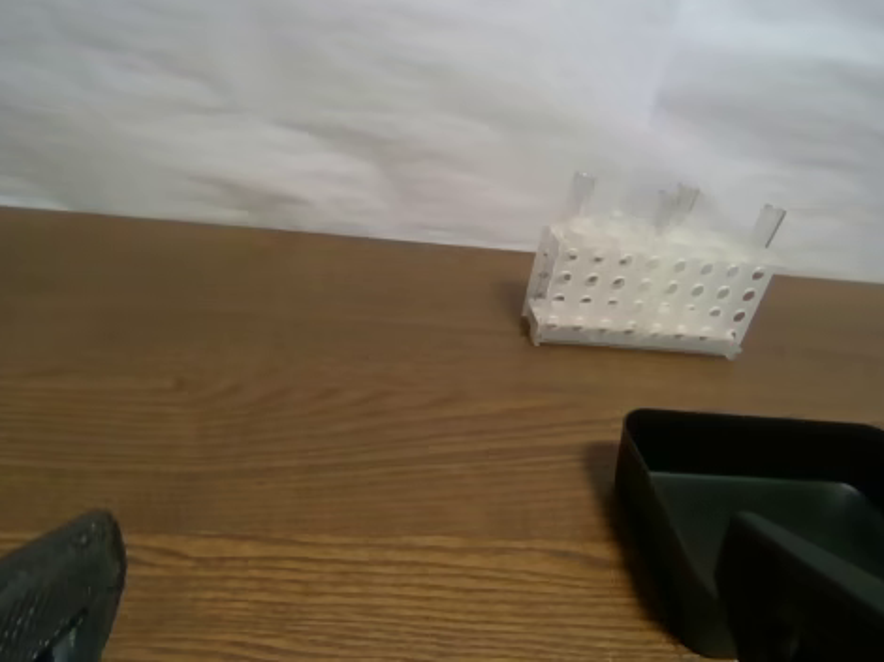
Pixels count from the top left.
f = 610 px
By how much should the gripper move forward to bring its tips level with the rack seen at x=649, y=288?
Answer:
About 37.4 cm, forward only.
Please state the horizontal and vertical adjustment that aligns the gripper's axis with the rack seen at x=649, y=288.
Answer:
Shift 17.2 cm to the right and 11.1 cm down.
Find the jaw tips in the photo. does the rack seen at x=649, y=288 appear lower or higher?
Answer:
In the photo, the rack seen at x=649, y=288 appears higher than the jaw tips.
